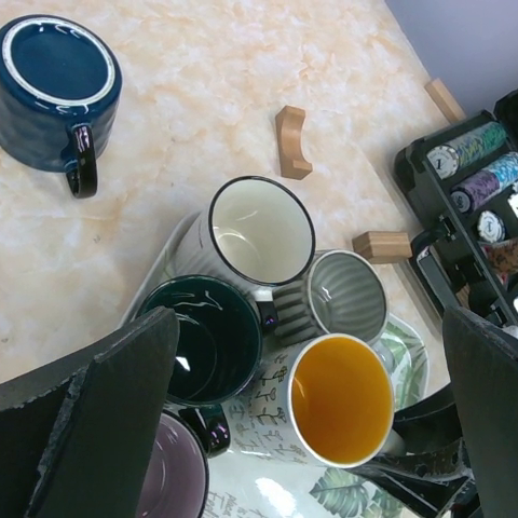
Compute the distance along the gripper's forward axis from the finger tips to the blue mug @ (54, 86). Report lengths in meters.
About 0.213 meters

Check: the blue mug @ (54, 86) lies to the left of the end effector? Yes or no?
Yes

